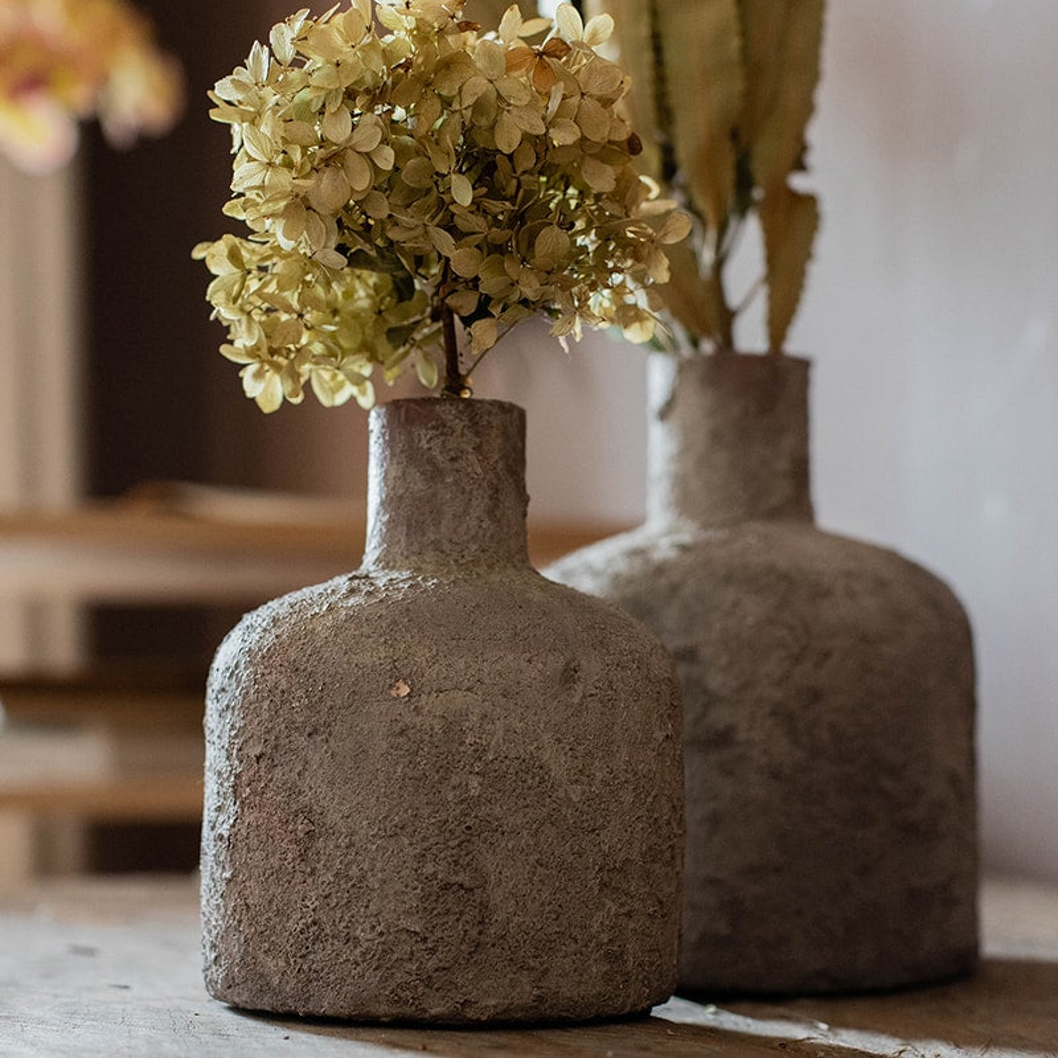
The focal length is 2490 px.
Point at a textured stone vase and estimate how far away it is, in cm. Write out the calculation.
Location: (796, 702)
Opposite edges: (701, 359), (870, 988)
Apparent size = sqrt((870 - 701)**2 + (988 - 359)**2) = 651 px
Real size ~ 21.8 cm
Distance = focal length * real size / apparent size = 2490 * 21.8 / 651 = 83.4 cm
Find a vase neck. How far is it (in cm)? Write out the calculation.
Location: (728, 439)
Opposite edges: (720, 353), (735, 523)
Apparent size = sqrt((735 - 720)**2 + (523 - 353)**2) = 171 px
Real size ~ 5.9 cm
Distance = focal length * real size / apparent size = 2490 * 5.9 / 171 = 85.9 cm
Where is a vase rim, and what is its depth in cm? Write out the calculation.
Location: (448, 402)
Opposite edges: (374, 405), (524, 409)
Apparent size = sqrt((524 - 374)**2 + (409 - 405)**2) = 150 px
Real size ~ 4.5 cm
Distance = focal length * real size / apparent size = 2490 * 4.5 / 150 = 74.7 cm
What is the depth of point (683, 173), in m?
0.886
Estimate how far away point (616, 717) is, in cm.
72.8
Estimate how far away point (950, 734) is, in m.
0.847
